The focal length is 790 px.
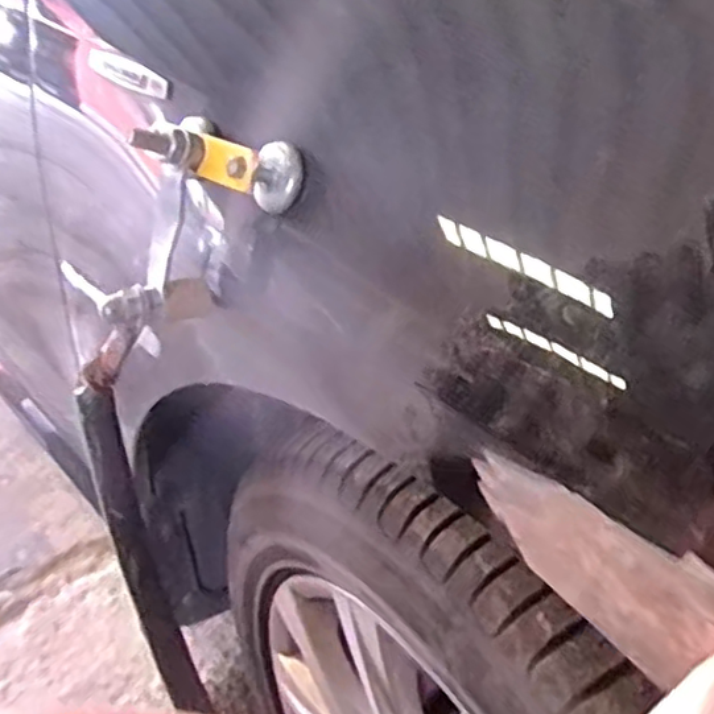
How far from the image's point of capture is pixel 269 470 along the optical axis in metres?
0.589

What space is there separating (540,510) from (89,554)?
114.6 cm

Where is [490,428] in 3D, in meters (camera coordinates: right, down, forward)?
(0.050, 0.026, 0.300)

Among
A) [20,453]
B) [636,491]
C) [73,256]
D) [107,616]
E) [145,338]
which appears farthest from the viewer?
[20,453]

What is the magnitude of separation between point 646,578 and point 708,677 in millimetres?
34

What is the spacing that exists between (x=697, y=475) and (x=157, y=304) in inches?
10.60

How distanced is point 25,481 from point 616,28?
1.315 m

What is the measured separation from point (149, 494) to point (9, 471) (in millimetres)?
846

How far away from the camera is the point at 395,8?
40.7 centimetres

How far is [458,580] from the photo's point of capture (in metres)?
0.412

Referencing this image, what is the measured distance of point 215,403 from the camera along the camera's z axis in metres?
0.747

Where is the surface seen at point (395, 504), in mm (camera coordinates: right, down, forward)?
(22, 80, 452)

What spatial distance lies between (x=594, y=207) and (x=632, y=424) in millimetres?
190

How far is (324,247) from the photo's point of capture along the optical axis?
406 mm

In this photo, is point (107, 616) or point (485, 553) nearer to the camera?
point (485, 553)

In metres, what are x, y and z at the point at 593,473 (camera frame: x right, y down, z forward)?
(0.081, 0.039, 0.275)

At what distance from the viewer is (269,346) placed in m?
0.438

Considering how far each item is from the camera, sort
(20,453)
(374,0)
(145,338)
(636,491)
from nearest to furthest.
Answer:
1. (636,491)
2. (374,0)
3. (145,338)
4. (20,453)

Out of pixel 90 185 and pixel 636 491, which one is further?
pixel 90 185

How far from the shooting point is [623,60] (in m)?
0.413

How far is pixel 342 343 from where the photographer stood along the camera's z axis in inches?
16.87

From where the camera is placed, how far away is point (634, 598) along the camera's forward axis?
27.5cm

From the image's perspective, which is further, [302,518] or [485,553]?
[302,518]
